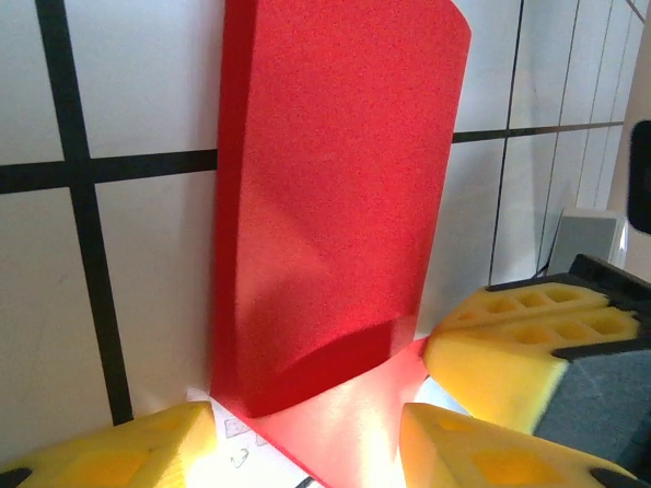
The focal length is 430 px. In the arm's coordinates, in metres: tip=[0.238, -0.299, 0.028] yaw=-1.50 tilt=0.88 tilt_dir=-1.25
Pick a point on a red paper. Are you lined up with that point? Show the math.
Red paper: pixel (340, 90)
Spot straight below the gripper: (258, 398)
Offset right in the image: about 0.028 m
Offset up in the image: about 0.070 m
Image right, in the arm's axes = (cos(yaw), sin(yaw)) = (cos(-1.50), sin(-1.50)) = (0.071, -0.997)
Image up, in the arm's axes = (-sin(yaw), cos(yaw)) = (0.997, 0.071)
Move = offset right * image right + offset up * image up = 0.028 * (0.071, -0.997) + 0.070 * (0.997, 0.071) = (0.072, -0.023) m
New position = tip + move = (0.238, -0.299) + (0.072, -0.023) = (0.310, -0.322) m
Distance to move = sqrt(0.072^2 + (-0.023)^2) = 0.076 m
Lined up (within 0.02 m)? 0.076 >= 0.02, so no
